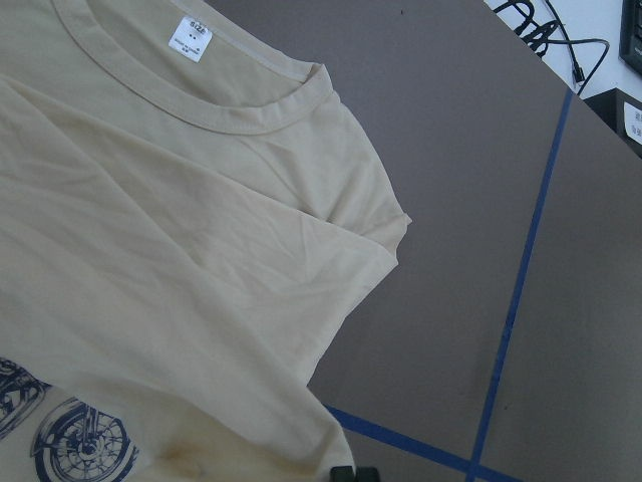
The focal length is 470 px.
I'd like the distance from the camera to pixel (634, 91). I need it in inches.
30.0 in

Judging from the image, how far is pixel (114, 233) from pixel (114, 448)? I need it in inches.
4.8 in

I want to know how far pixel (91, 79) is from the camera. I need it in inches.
10.6 in

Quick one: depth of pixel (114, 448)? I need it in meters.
0.256 m

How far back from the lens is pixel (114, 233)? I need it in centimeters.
22.6 cm

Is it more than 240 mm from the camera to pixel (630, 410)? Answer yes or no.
yes

